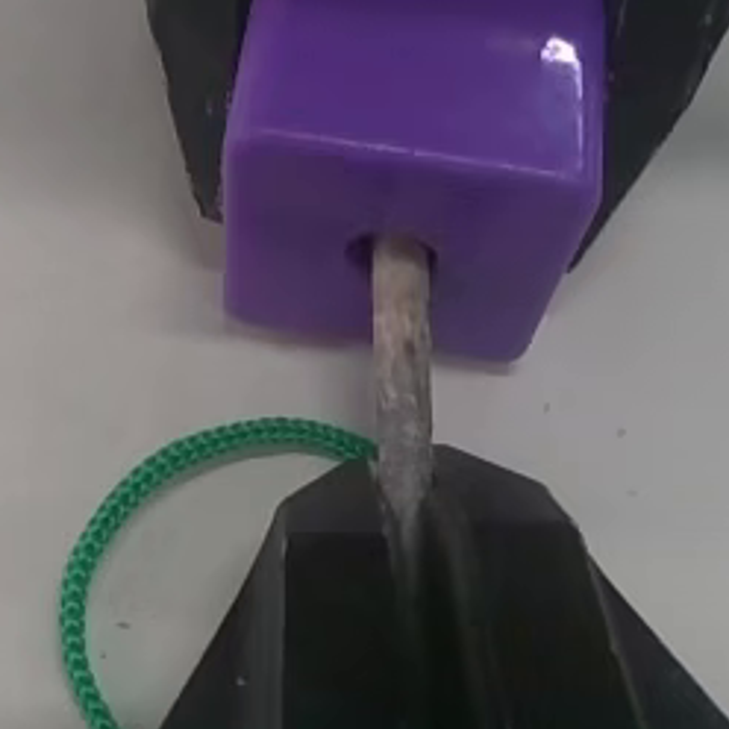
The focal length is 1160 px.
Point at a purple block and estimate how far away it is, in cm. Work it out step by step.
Location: (418, 95)
Edges: (235, 94), (602, 146)
Apparent size = √((602 − 235)² + (146 − 94)²) = 371 px
True size ≈ 2.8 cm
Distance = focal length × true size / apparent size = 1160 × 2.8 / 371 = 8.8 cm
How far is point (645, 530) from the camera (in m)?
0.10
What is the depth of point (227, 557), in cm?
10.1
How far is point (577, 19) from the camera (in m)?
0.09
